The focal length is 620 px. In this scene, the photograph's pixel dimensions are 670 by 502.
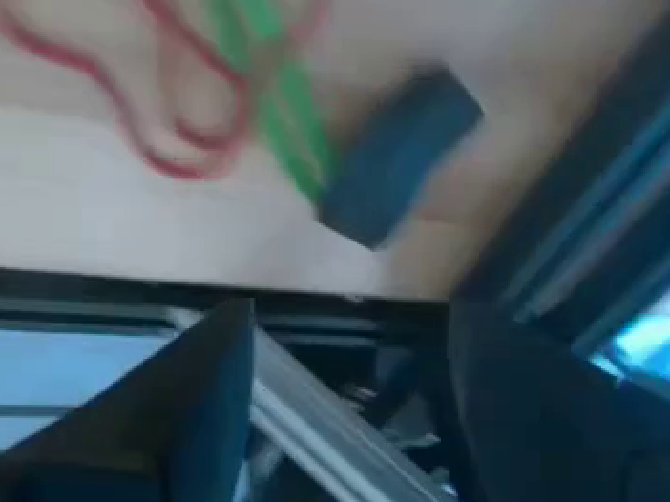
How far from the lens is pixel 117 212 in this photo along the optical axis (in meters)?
0.188

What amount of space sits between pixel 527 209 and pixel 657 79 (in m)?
0.060

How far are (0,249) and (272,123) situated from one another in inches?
3.80

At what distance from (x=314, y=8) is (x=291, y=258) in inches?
3.85

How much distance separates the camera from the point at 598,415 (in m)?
0.070

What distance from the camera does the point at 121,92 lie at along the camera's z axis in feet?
0.507

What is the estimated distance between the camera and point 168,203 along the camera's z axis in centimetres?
18.9

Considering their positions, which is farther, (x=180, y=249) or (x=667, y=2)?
(x=180, y=249)

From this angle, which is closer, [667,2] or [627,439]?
[627,439]

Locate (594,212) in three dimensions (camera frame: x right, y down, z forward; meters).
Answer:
(0.084, -0.013, 0.207)

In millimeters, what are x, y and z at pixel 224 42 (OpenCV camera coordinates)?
(-28, -52, 150)

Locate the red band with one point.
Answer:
[134,42]

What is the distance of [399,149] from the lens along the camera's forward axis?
18.6 centimetres

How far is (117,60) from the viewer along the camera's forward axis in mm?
147

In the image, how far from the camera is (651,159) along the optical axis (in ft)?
0.626

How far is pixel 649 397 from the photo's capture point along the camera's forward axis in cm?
7.0

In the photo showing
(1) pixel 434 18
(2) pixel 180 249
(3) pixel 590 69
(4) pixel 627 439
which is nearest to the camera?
(4) pixel 627 439

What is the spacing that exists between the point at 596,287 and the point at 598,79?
0.286 ft
